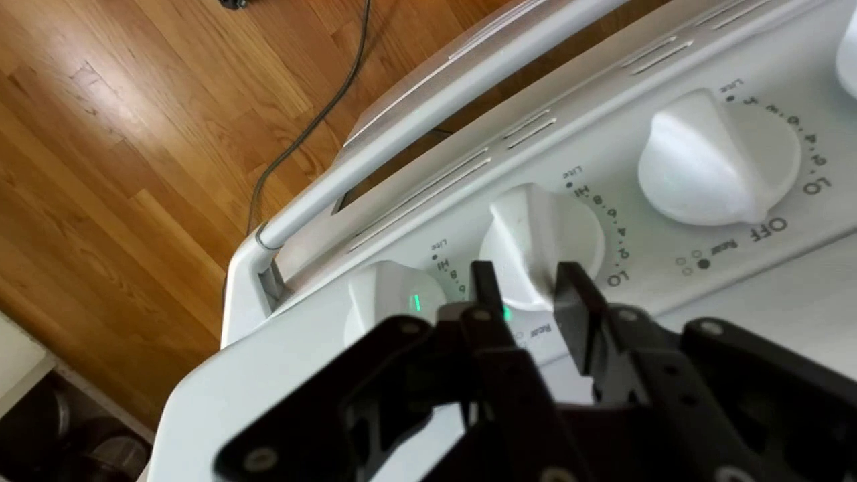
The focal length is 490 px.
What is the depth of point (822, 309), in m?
0.15
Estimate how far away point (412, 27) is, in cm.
99.4
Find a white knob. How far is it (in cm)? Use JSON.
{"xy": [721, 152], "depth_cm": 16.0}
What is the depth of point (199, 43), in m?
1.03
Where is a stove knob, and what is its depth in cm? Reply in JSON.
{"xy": [391, 288], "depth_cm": 20.6}
